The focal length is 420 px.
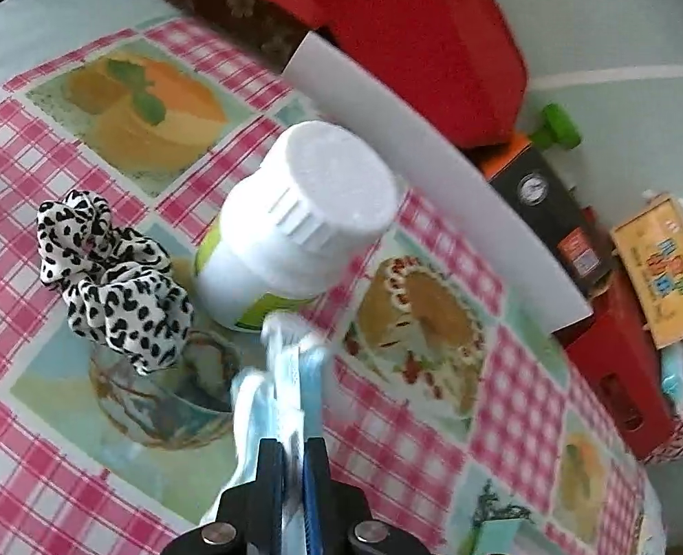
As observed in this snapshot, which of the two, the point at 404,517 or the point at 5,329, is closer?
the point at 5,329

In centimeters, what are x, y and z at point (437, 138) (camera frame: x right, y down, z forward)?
(9.0, -12.8, 36.7)

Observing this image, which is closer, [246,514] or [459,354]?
[246,514]

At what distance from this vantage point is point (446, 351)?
28.8 cm

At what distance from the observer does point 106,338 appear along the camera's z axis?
13.4 centimetres

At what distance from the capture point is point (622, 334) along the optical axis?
458mm

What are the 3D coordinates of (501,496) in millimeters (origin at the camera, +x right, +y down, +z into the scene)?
(121, 151, 259)

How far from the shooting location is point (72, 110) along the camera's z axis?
0.201 meters

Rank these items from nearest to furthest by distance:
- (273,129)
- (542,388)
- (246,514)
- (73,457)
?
1. (246,514)
2. (73,457)
3. (273,129)
4. (542,388)

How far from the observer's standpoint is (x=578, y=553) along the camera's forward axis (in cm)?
29.1

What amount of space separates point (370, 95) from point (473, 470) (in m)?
0.319

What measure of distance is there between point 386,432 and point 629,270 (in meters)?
0.544

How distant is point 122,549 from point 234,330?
0.115m

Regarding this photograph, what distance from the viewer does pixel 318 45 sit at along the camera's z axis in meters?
0.349

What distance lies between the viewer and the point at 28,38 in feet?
0.664

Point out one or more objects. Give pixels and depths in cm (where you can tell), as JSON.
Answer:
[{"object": "spotted scrunchie", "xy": [116, 283]}, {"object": "white bottle", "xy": [302, 228], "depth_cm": 13.7}, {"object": "blue face mask", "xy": [288, 379]}]

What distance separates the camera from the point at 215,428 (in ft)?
0.580

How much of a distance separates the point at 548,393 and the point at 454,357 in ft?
0.439
